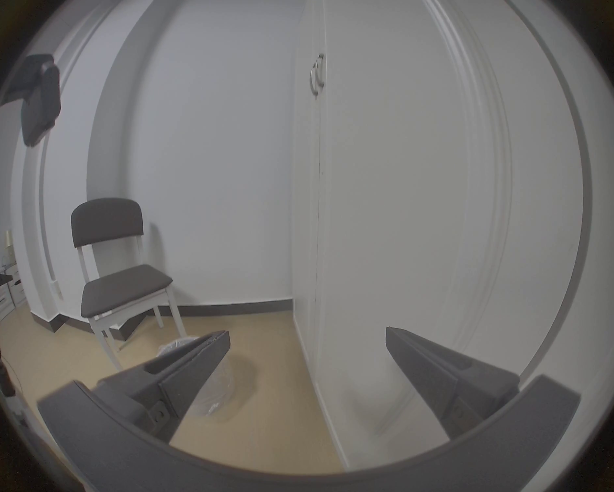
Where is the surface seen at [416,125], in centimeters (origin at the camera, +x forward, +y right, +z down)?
(11.8, 10.0, -11.0)

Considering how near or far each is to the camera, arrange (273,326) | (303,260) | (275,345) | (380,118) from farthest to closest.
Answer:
(273,326) > (275,345) > (303,260) > (380,118)

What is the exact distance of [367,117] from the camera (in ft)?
0.603

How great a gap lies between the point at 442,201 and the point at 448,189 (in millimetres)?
10

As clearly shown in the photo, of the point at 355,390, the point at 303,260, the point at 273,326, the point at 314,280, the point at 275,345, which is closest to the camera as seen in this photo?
the point at 355,390

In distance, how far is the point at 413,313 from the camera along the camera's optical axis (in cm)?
14.1

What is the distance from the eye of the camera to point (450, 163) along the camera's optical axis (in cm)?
9.7

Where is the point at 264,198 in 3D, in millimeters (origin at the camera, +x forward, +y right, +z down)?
(926, -242, -266)

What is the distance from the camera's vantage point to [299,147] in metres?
0.574

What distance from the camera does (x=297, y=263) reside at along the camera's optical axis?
68.4 centimetres

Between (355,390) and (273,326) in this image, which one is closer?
(355,390)

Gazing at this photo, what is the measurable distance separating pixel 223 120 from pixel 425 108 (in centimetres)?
104.1

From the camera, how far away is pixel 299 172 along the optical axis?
0.584m

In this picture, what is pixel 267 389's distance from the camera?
56.4 centimetres

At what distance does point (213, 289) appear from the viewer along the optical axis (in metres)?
0.969

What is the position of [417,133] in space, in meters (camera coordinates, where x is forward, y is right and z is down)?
(0.120, 0.100, -0.102)

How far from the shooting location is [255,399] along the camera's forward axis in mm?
507

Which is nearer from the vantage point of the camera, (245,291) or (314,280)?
(314,280)

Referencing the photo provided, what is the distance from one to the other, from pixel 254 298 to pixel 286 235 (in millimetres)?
466

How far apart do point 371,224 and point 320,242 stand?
205 millimetres

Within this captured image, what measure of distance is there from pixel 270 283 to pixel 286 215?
439 mm

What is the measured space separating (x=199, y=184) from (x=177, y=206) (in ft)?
0.588

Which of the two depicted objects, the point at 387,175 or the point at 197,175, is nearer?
the point at 387,175
